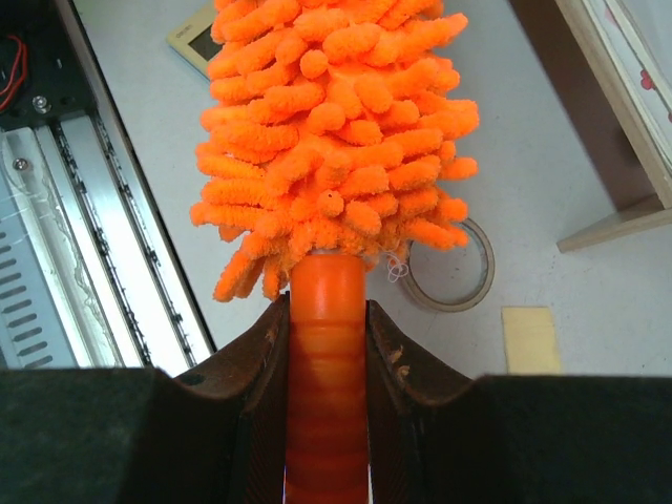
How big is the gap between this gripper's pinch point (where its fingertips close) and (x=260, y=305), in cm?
19.9

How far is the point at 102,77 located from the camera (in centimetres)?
34.7

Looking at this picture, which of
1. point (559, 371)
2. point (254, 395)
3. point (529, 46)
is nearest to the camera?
point (254, 395)

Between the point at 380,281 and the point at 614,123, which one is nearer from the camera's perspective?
the point at 380,281

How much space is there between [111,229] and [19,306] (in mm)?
82

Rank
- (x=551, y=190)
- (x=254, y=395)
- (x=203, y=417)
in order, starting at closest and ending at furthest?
(x=203, y=417) → (x=254, y=395) → (x=551, y=190)

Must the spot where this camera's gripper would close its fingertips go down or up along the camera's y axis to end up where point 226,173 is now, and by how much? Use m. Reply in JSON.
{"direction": "up", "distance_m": 0.042}

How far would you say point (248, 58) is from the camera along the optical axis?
12.0cm

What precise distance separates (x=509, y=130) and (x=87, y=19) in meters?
0.404

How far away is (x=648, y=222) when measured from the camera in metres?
0.320

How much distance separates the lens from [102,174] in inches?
12.93

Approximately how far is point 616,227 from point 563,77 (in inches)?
8.19

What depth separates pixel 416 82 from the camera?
0.119 meters

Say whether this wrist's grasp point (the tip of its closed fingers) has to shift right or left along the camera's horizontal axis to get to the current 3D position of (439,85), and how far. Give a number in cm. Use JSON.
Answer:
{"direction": "right", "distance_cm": 3.3}

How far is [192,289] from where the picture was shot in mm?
332

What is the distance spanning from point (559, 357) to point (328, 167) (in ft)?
1.217

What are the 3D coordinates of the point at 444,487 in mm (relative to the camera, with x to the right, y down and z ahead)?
(13, 27, 49)

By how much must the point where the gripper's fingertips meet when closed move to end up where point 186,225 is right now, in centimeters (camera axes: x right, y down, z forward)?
(-11.9, -4.3, 18.7)

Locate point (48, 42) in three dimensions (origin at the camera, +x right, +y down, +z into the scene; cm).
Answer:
(-22.7, -17.0, 32.7)

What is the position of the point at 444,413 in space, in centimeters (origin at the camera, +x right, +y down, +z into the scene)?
(1.2, 1.7, 4.5)

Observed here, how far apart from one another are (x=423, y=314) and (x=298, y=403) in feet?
0.888

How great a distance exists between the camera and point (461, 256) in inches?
15.24

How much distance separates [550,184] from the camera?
0.426 m

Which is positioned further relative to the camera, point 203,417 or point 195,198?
point 195,198

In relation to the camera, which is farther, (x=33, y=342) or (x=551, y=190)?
(x=551, y=190)

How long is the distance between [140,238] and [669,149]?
0.399 m

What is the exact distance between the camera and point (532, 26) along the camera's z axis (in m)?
0.460
